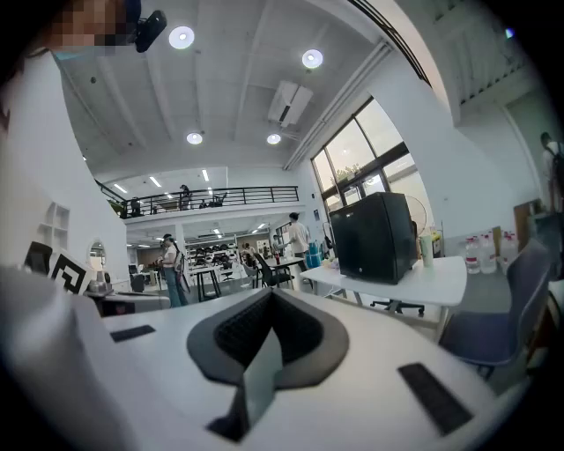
Where in the image do you see a fridge, and how far from the camera (in feet)?
Answer:
374,238, 2.0 feet
I'd like the distance from the camera to the spot at pixel 298,117.
Answer:
~13.3 feet
Distance of the spot at pixel 295,157 from the lens?
Answer:
~19.1 feet
